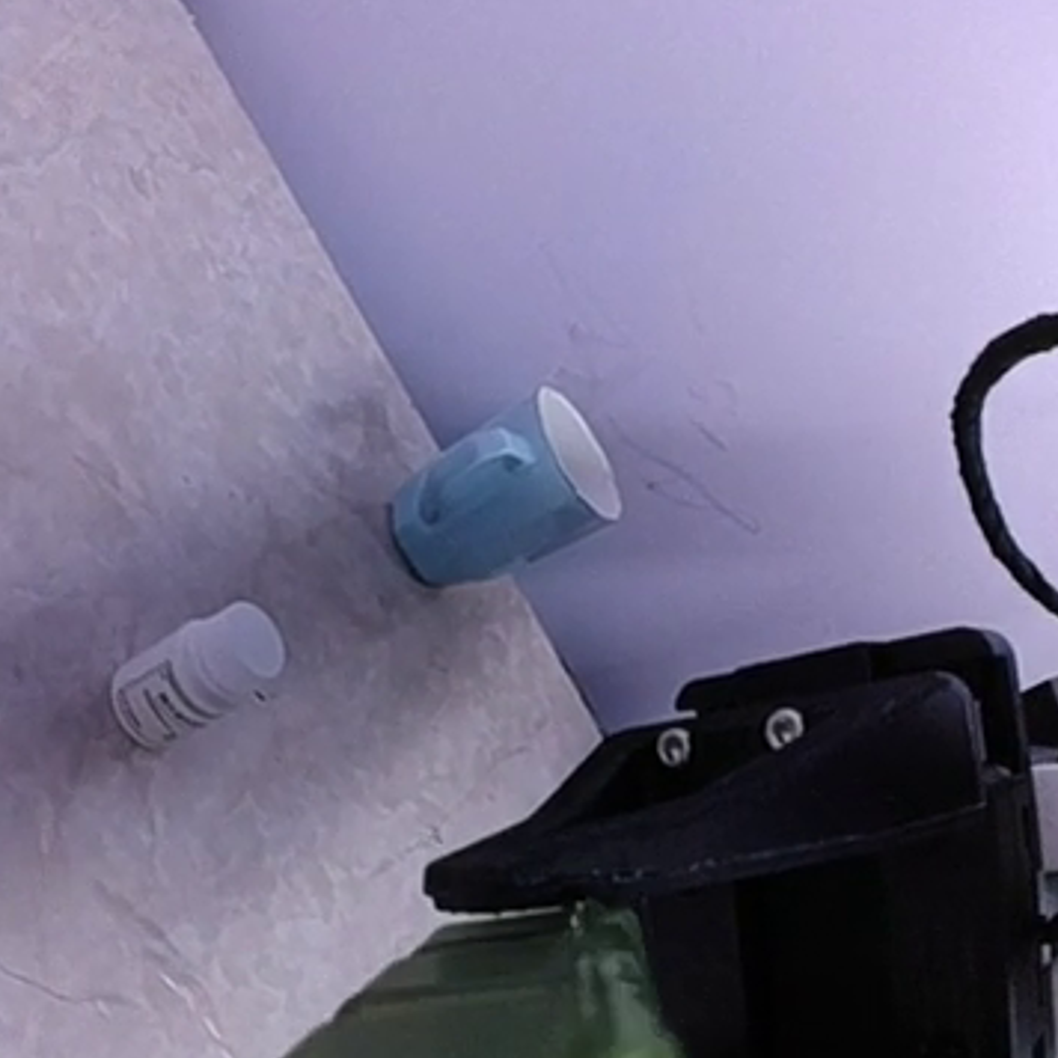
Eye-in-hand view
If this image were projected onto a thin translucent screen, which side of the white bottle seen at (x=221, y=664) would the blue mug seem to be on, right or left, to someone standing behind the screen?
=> Left.
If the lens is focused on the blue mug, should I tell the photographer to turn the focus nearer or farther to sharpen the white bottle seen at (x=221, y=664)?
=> Nearer.
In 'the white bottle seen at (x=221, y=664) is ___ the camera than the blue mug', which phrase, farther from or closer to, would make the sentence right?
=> Closer to.
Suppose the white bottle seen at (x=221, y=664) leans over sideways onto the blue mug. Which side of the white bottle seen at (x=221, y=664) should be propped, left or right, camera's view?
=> Right.
